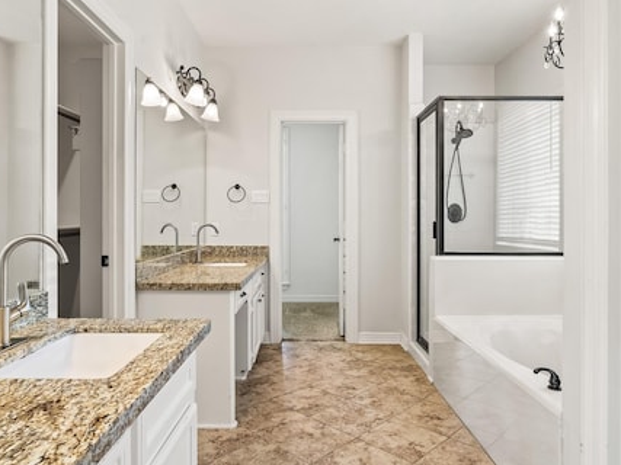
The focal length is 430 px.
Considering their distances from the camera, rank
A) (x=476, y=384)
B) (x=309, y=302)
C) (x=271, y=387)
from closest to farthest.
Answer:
(x=476, y=384)
(x=271, y=387)
(x=309, y=302)

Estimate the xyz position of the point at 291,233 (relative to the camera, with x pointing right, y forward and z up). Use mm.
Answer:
(-275, 6246, -15)

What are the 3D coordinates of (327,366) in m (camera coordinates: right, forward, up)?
(0.14, 3.37, -1.06)

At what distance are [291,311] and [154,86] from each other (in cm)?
359

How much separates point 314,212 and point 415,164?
268 centimetres

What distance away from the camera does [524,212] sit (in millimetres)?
3176

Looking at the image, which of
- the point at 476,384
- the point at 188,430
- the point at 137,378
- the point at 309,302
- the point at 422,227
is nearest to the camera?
the point at 137,378

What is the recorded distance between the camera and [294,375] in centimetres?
319

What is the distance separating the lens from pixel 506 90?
411cm

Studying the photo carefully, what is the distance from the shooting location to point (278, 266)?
13.0 ft

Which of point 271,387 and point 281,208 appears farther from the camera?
point 281,208

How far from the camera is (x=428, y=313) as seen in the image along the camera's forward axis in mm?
3287

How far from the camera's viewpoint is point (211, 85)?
401cm

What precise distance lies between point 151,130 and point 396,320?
2641mm

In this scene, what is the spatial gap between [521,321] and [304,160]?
13.1ft

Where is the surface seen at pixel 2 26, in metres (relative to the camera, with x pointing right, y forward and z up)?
(-0.90, 1.28, 0.60)

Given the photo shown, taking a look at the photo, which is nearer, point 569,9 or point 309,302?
point 569,9

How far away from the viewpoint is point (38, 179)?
1.46 meters

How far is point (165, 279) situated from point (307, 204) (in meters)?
3.90

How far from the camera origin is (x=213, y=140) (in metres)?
4.00

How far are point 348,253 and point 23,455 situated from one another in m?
3.47

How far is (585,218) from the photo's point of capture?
1.36m

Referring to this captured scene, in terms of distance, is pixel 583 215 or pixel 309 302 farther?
pixel 309 302
